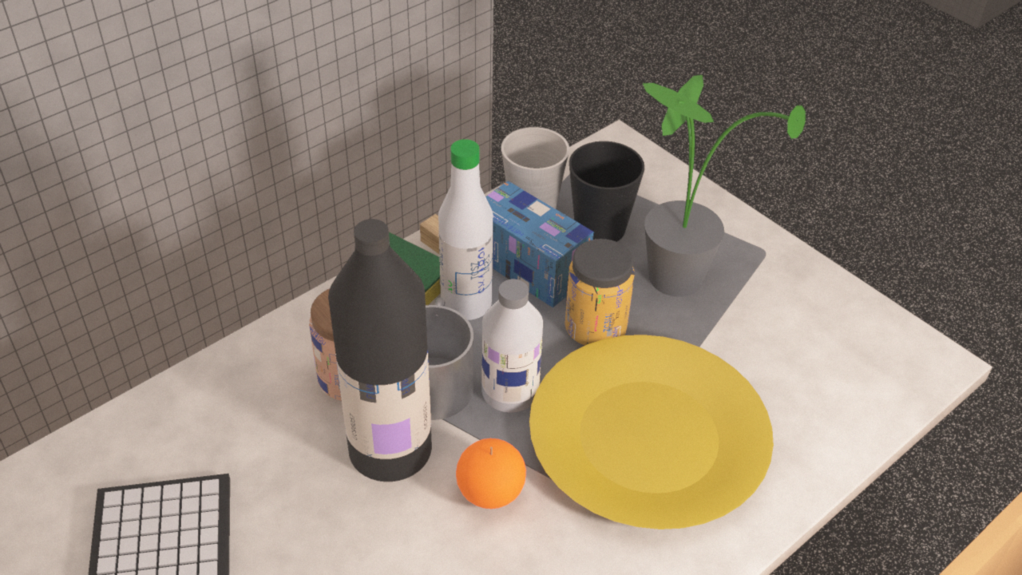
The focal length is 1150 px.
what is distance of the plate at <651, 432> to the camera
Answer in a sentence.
It's roughly 1.23 meters from the lens.
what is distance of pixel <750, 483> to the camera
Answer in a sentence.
It's roughly 1.17 meters from the lens.
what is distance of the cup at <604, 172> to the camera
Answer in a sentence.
It's roughly 1.44 meters from the lens.
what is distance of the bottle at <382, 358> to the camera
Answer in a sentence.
It's roughly 1.05 meters from the lens.
